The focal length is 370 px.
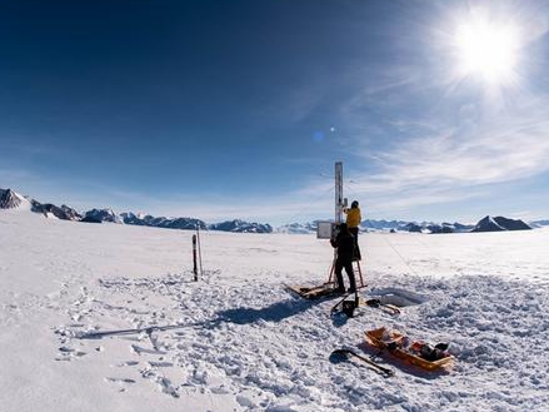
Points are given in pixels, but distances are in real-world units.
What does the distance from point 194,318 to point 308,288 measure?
489 cm

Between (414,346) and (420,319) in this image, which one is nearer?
(414,346)

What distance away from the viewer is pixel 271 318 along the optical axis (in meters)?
10.8

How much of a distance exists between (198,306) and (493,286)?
420 inches

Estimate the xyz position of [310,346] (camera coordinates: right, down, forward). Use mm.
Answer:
(842, 3380, 8917)

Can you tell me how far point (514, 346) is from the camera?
8.65 meters

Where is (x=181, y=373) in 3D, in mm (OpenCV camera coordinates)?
(-1757, 3182, 6841)

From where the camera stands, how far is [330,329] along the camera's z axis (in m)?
10.1

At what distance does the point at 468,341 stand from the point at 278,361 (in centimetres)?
467

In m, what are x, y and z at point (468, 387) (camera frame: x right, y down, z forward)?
(3.50, 3.32, 6.99)

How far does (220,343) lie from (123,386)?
2.79 metres

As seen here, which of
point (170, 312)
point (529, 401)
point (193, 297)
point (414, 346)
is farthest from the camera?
point (193, 297)

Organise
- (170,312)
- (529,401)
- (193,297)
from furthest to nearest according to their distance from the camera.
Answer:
1. (193,297)
2. (170,312)
3. (529,401)

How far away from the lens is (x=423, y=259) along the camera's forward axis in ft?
85.9

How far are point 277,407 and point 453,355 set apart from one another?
188 inches

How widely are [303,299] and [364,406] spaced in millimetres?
6589

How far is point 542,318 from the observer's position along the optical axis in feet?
33.5

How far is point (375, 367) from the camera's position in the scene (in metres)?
7.59

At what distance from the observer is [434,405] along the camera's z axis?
6.31 metres

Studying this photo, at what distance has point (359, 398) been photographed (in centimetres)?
647

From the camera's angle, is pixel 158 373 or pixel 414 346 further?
pixel 414 346

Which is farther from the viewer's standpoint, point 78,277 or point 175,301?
point 78,277

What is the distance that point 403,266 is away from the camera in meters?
22.3
